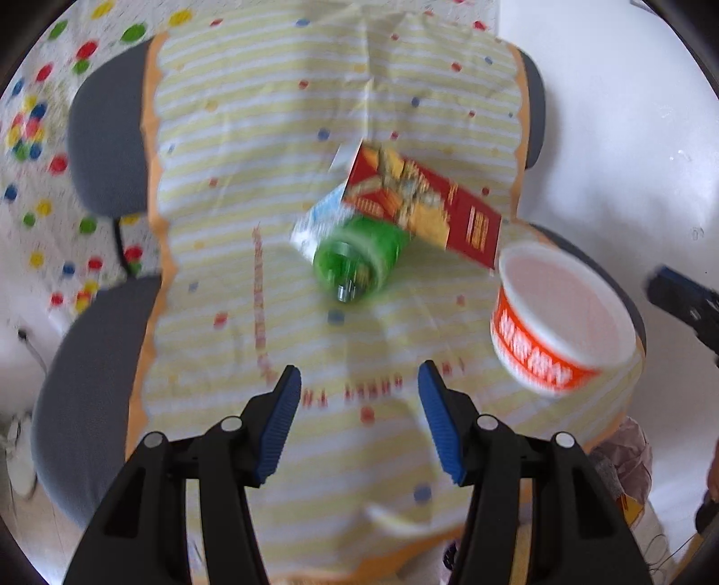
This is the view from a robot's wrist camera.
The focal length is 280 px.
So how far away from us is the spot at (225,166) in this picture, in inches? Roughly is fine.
Approximately 11 in
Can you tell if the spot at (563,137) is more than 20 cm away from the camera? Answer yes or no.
Yes
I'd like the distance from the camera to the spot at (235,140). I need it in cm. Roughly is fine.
Approximately 26 cm
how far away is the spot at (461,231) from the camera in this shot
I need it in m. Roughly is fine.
Approximately 0.28 m
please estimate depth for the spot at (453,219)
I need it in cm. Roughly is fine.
Approximately 28 cm
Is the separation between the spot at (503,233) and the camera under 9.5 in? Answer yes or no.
No
